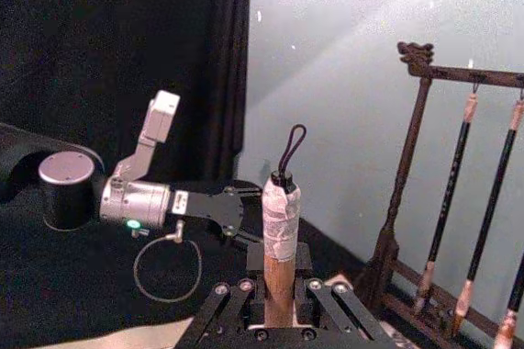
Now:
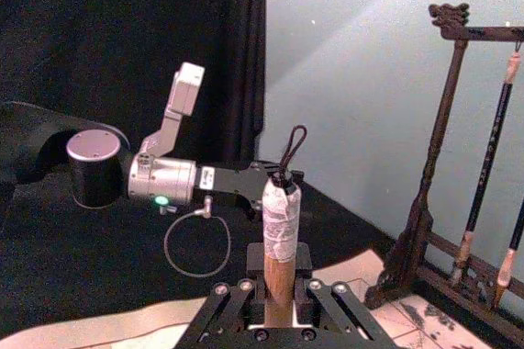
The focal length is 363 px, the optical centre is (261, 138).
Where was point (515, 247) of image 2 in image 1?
[472, 278]
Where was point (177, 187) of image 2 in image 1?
[150, 211]
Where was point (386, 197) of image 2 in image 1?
[359, 221]
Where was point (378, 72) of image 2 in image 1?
[353, 99]
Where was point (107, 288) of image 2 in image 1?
[74, 313]
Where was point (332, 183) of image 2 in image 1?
[308, 205]
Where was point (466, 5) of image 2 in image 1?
[431, 46]
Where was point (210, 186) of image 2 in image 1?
[183, 211]
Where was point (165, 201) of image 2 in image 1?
[137, 225]
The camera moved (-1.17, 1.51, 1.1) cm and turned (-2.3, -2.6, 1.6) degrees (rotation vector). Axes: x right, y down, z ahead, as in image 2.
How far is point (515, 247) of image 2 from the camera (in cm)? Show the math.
In image 1: (472, 278)
Lens distortion: small
With the camera's turn undone = (472, 278) rotated by (2.3, 2.6, -1.6) degrees = (495, 259)
Disparity in x = 495 - 515 = -20 px
Pixels from centre = 495 - 261 = 234 px
Depth = (focal length · move right - pixels from centre · move ahead) / disparity = (363 · (-1.17) - 234 · 1.1) / (-20) = (-424.71 - 257.4) / (-20) = -682.11 / (-20) = 34.1 cm
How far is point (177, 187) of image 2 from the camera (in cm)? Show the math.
In image 1: (150, 211)
Lens distortion: small
With the camera's turn undone = (150, 211) rotated by (2.3, 2.6, -1.6) degrees = (170, 198)
Disparity in y = 198 - 187 = 11 px
Pixels from centre = 198 - 138 = 60 px
Depth = (focal length · move down - pixels from centre · move ahead) / disparity = (363 · 1.51 - 60 · 1.1) / 11 = (548.13 - 66) / 11 = 482.13 / 11 = 43.8 cm
